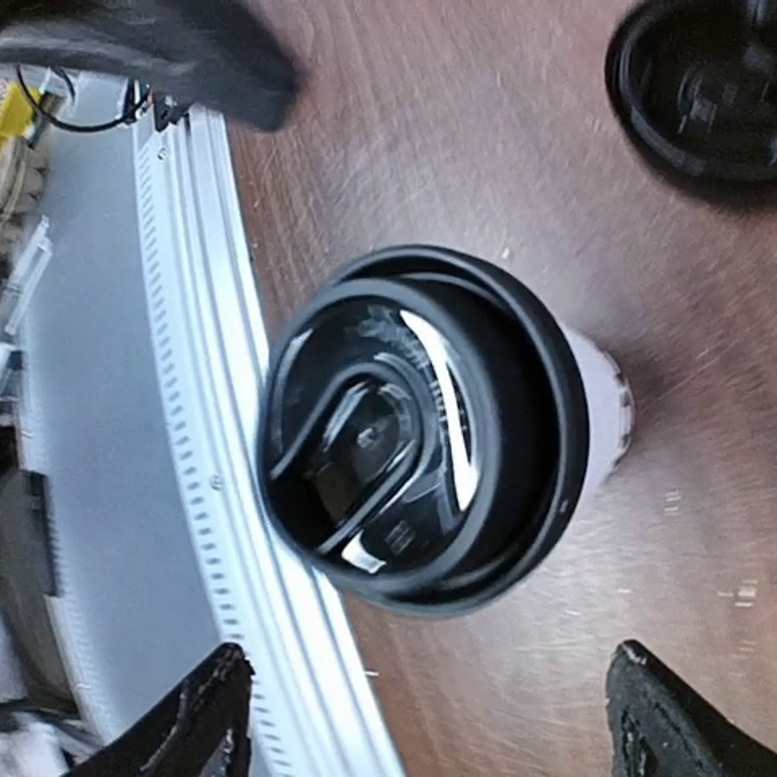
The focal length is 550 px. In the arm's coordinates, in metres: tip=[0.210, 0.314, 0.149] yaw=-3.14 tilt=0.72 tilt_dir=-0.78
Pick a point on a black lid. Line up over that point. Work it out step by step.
Black lid: at (730, 89)
Where the gripper would land: (609, 537)
Offset right in the image ~ 0.065 m
Offset up in the image ~ 0.164 m
Image right, in the arm's axes = (cos(yaw), sin(yaw)) = (cos(-3.14), sin(-3.14)) = (-1.000, -0.002)
Image up, in the arm's axes = (-sin(yaw), cos(yaw)) = (0.002, -1.000)
Move = offset right * image right + offset up * image up = 0.065 * (-1.000, -0.002) + 0.164 * (0.002, -1.000) = (-0.065, -0.164) m
Goal = tip + move = (0.210, 0.314) + (-0.065, -0.164) = (0.145, 0.150) m
Length of the move = sqrt((-0.065)**2 + (-0.164)**2) = 0.176 m
Lined up before moving (within 0.02 m)? 0.176 >= 0.02, so no
